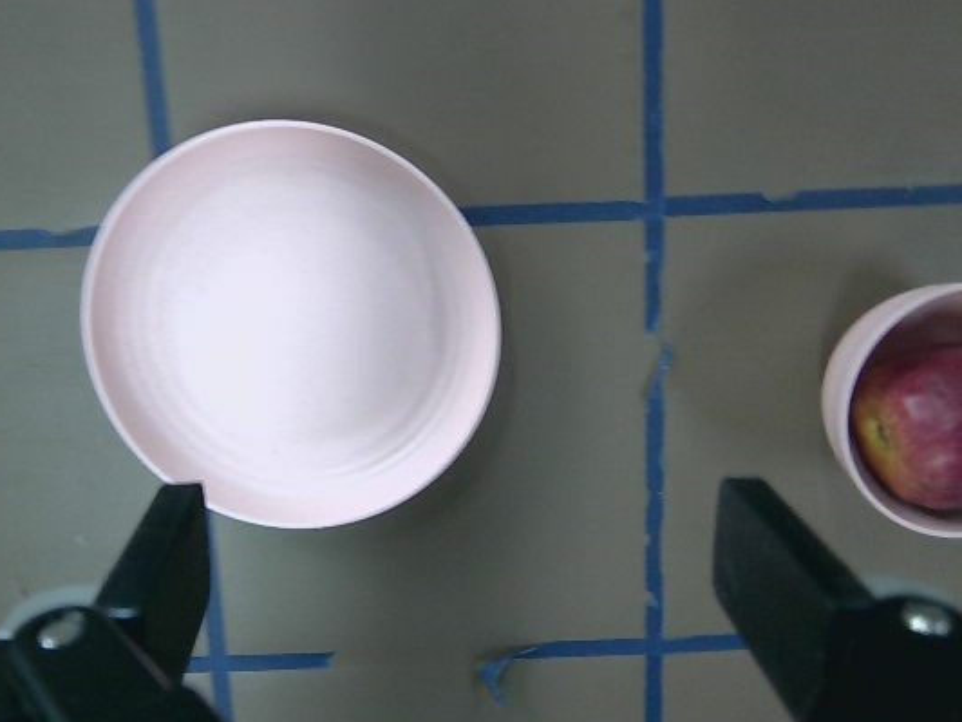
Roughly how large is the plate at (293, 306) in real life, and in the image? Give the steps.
Physical span ≈ 19.8 cm
Edge pixels: (82, 324), (499, 324)
Apparent span = 499 - 82 = 417 px
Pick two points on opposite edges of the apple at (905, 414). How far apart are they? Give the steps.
Physical span ≈ 6.8 cm
Edge pixels: (905, 353), (905, 500)
Apparent span = 500 - 353 = 147 px
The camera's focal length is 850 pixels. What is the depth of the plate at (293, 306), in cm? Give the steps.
Depth = focal length * physical span / apparent span = 850 * 19.8 / 417 = 40.4 cm
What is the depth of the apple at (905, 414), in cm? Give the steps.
Depth = focal length * physical span / apparent span = 850 * 6.8 / 147 = 39.3 cm
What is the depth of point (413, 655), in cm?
46.2
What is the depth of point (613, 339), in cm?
43.0
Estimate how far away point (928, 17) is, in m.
0.40
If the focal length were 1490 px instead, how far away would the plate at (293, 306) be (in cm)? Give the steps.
Depth = focal length * physical span / apparent span = 1490 * 19.8 / 417 = 70.7 cm
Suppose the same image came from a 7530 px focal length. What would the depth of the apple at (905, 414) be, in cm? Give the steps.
Depth = focal length * physical span / apparent span = 7530 * 6.8 / 147 = 348.3 cm
